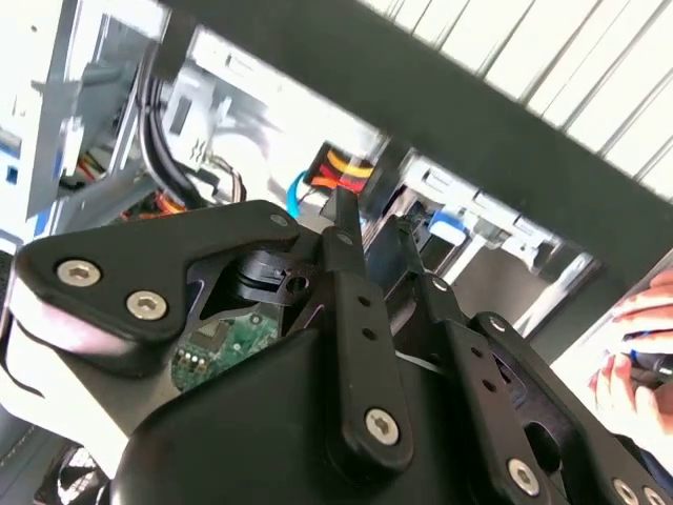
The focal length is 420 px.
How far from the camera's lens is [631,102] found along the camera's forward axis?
32.0 cm

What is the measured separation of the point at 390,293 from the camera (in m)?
0.130

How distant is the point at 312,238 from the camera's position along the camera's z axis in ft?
0.396

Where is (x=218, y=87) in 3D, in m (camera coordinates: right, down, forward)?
(-0.076, -0.106, 0.270)

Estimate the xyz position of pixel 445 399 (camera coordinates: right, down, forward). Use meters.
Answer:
(0.022, 0.030, 0.084)

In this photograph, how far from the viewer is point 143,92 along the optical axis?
0.194 meters

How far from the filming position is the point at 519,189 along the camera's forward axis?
0.171 m

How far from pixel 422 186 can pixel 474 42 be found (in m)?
0.188

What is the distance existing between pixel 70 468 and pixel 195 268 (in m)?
0.388

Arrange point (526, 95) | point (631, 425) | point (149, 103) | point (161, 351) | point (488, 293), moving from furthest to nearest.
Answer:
point (631, 425)
point (526, 95)
point (488, 293)
point (149, 103)
point (161, 351)

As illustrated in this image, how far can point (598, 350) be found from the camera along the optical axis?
41.5 cm

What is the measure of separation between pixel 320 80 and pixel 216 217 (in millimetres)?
84

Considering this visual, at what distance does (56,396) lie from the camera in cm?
6.9

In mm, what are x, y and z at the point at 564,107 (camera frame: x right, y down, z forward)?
(179, -111, 322)

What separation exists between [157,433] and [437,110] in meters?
0.145

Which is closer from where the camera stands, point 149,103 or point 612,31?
point 149,103

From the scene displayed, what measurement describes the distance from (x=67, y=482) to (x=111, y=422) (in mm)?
388

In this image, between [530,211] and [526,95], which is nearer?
[530,211]

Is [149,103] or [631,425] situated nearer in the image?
[149,103]

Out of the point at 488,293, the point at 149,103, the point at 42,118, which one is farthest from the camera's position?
the point at 488,293

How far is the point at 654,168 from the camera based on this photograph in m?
0.336

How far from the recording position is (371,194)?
0.533ft
